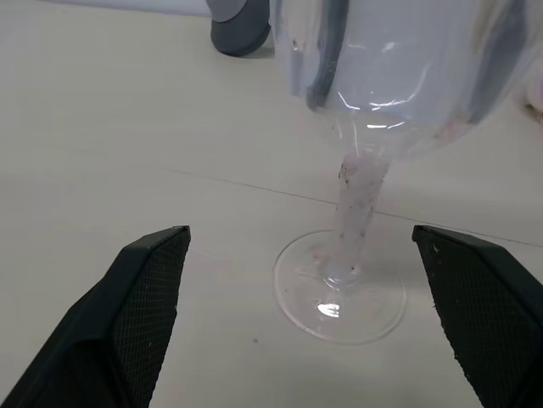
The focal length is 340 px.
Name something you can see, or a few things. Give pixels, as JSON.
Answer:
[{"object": "wine glass", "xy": [365, 127]}]

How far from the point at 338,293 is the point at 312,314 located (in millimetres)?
19

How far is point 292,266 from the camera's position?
189 millimetres

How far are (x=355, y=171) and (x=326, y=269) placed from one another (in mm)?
81

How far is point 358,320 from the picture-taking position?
16.6 centimetres

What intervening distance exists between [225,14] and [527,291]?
39.3 cm

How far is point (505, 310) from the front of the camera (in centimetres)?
6.4

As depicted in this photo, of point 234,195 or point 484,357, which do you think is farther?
point 234,195

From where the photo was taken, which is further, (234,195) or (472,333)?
(234,195)

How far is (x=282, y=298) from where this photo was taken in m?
0.176

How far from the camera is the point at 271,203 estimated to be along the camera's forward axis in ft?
0.738

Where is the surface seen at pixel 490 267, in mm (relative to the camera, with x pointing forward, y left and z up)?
(69, -46, -13)

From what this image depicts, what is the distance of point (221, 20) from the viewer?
1.232ft

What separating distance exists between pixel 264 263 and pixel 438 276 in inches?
4.45

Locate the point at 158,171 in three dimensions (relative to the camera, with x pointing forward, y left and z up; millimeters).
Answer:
(252, 83, 26)

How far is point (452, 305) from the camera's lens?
0.082m

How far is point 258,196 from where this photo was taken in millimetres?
230

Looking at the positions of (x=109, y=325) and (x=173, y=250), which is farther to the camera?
(x=173, y=250)
